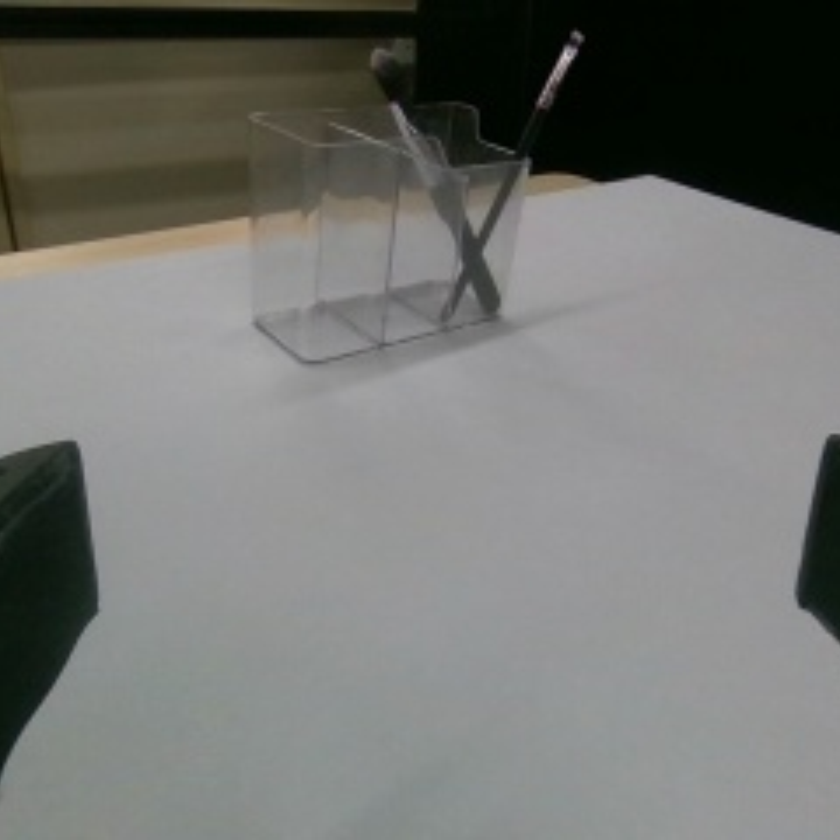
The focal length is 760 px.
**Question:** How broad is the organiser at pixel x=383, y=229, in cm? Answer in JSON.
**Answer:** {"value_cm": 13.1}

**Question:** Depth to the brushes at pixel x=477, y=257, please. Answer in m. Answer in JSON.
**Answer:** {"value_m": 0.380}

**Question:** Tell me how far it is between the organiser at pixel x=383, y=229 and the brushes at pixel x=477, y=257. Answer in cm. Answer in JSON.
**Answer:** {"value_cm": 6.4}

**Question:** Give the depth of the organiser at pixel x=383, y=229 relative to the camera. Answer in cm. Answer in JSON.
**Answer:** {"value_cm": 33.8}

